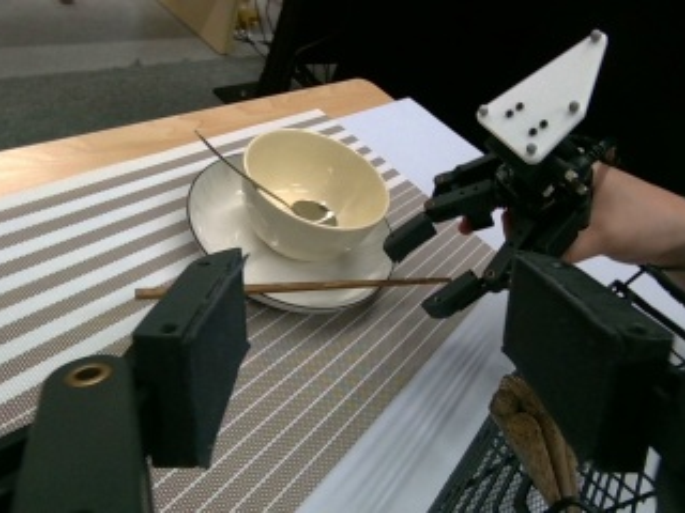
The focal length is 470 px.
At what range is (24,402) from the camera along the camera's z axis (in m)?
0.252

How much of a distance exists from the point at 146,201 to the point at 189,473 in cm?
21.9

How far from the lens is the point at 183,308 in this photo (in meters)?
0.079

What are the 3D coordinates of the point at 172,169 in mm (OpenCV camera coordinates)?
(-154, -78, 416)

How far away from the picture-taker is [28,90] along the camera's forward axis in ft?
4.542

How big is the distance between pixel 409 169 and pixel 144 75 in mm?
1455

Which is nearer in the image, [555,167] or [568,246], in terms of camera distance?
[555,167]

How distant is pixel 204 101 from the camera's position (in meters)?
1.688

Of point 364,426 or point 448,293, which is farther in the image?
point 364,426

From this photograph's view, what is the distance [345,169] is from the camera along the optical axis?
41.3cm

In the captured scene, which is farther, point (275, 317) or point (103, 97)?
point (103, 97)

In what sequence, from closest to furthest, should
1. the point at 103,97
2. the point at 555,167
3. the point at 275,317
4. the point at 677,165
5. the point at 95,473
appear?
1. the point at 95,473
2. the point at 555,167
3. the point at 275,317
4. the point at 677,165
5. the point at 103,97

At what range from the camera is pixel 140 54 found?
1741 mm

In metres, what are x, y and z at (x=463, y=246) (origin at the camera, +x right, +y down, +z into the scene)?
(0.129, -0.010, 0.501)

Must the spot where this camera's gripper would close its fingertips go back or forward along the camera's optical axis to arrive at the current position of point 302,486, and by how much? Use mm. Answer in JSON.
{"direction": "forward", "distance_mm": 165}

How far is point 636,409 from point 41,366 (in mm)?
298

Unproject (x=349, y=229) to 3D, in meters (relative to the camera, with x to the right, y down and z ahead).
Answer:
(0.005, -0.019, 0.334)

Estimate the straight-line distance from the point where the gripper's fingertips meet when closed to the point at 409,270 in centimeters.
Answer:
33.6

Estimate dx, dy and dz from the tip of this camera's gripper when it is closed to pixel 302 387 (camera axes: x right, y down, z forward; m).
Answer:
(-0.035, 0.084, 0.208)

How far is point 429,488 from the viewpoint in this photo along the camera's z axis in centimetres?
30.8

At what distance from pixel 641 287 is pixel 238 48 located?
194.4cm

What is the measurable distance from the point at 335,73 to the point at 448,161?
47.93 inches

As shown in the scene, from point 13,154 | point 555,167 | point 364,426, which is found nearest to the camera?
point 555,167

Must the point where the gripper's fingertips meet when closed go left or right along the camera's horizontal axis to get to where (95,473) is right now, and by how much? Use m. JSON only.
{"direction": "left", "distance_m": 0.036}

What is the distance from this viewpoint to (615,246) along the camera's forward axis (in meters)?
0.319

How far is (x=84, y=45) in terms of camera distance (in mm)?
1641

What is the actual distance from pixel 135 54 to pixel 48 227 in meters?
1.682
